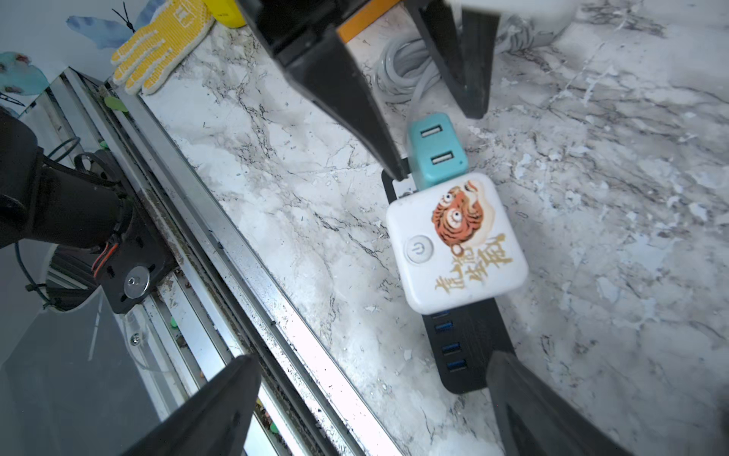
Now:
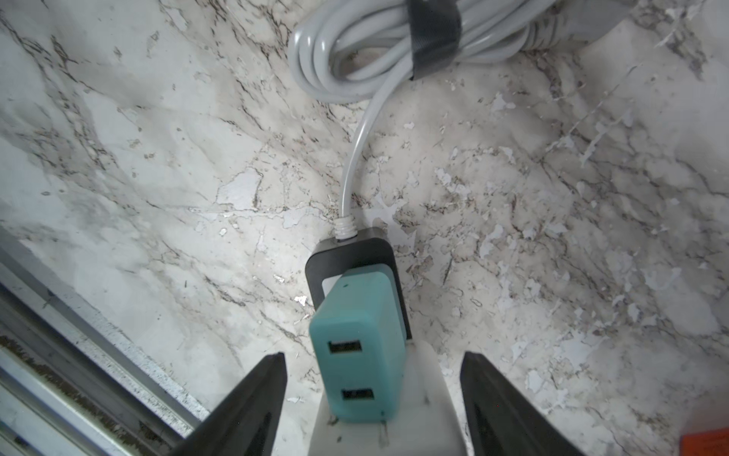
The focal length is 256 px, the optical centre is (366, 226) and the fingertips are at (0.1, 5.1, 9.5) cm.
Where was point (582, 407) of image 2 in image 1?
[684, 321]
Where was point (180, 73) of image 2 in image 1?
[314, 106]
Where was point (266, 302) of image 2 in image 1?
[353, 227]
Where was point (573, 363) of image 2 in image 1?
[648, 268]
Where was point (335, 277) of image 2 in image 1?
[400, 178]
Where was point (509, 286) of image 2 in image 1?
[550, 198]
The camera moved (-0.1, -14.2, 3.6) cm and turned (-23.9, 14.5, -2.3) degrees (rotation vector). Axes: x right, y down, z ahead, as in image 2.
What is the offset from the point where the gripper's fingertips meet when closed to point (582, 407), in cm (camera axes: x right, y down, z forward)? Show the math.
In image 1: (684, 321)
Lens distortion: small
Without the rotation = (684, 321) rotated by (23.9, -14.5, 2.3) degrees = (544, 210)
Parallax in y = 210 - 407 = -197 px
Pixels from centre = 210 - 226 = -16 px
Depth = (focal length × move down - pixels from centre × move ahead) / parallax = (256 × (-14.2) - (-16) × 3.6) / (-197) = (-3635.2 - (-57.6)) / (-197) = -3577.6 / (-197) = 18.2 cm
Right of the camera ≈ 15.4 cm
Down from the camera ≈ 12.1 cm
From the fingertips = (right, down, depth) - fingertips = (15.4, 12.1, 18.2) - (0.1, 5.1, 9.5) = (15.3, 7.0, 8.7) cm
Between the fingers? no
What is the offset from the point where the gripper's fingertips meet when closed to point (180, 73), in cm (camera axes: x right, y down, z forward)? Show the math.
In image 1: (314, 106)
Lens distortion: small
Without the rotation = (314, 106) rotated by (23.9, -14.5, 2.3) degrees = (212, -103)
Parallax in y = -103 - 73 = -176 px
Pixels from centre = -103 - 226 = -329 px
Depth = (focal length × move down - pixels from centre × move ahead) / parallax = (256 × (-14.2) - (-329) × 3.6) / (-176) = (-3635.2 - (-1184.4)) / (-176) = -2450.8 / (-176) = 13.9 cm
Right of the camera ≈ -10.1 cm
Down from the camera ≈ -7.8 cm
From the fingertips = (right, down, depth) - fingertips = (-10.1, -7.8, 13.9) - (0.1, 5.1, 9.5) = (-10.2, -12.9, 4.4) cm
Between the fingers? no
